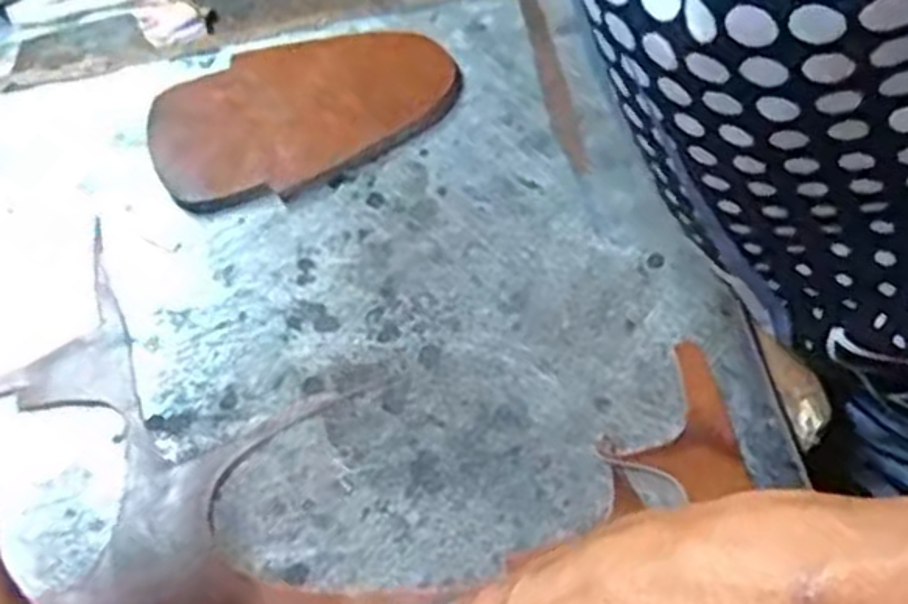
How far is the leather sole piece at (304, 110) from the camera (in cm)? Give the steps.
Endpoints: (156, 175), (442, 47)
Real size: about 16.0 cm
Size in pixels = sqrt((442 - 156)^2 + (175 - 47)^2) = 313 px
Focal length: about 1030 px
Distance = focal length * real size / size in pixels = 1030 * 16.0 / 313 = 52.7 cm
